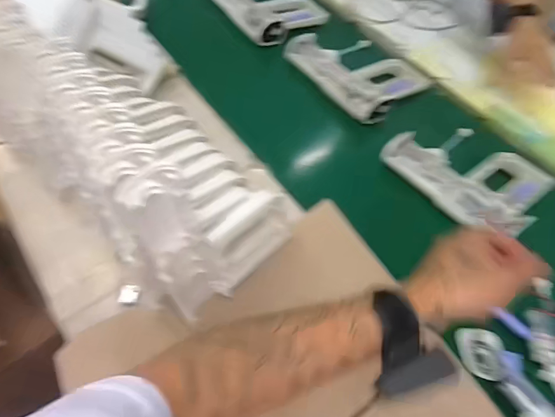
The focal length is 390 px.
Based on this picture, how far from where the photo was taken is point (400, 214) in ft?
2.04

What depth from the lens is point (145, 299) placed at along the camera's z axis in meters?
0.47

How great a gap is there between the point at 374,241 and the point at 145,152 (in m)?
0.41

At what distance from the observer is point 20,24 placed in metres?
0.44

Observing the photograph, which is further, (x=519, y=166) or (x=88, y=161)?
(x=519, y=166)

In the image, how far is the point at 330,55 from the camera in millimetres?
718

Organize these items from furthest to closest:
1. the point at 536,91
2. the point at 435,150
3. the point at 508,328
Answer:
the point at 536,91
the point at 435,150
the point at 508,328

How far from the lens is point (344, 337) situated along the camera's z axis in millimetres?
334

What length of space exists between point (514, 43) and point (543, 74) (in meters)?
0.08

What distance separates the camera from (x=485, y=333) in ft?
1.67

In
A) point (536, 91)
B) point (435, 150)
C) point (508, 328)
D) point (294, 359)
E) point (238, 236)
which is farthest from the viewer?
point (536, 91)

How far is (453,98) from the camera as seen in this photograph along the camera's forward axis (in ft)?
2.37

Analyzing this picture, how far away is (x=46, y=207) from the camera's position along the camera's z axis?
1.628ft

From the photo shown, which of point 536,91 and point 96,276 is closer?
point 96,276

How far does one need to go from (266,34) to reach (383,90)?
0.24 m

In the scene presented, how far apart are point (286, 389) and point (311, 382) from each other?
2.2cm

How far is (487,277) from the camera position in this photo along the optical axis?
1.199 feet

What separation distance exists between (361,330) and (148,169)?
0.24 meters

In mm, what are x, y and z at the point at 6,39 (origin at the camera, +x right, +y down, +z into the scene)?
(-308, -192, 418)

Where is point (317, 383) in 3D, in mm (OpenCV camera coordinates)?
(32, 145, 325)

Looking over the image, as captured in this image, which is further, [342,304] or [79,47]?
[79,47]

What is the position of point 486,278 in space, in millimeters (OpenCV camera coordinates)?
(188, 63, 365)

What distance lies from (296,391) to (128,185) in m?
0.23
